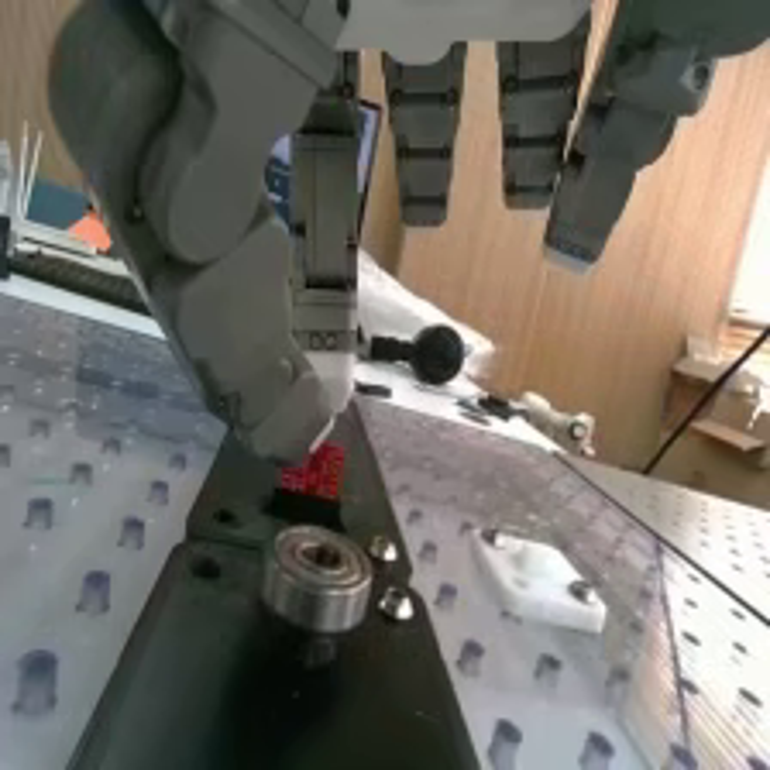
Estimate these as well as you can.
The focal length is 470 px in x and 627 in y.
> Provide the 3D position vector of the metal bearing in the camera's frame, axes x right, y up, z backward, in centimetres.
(-1.5, -3.0, -9.7)
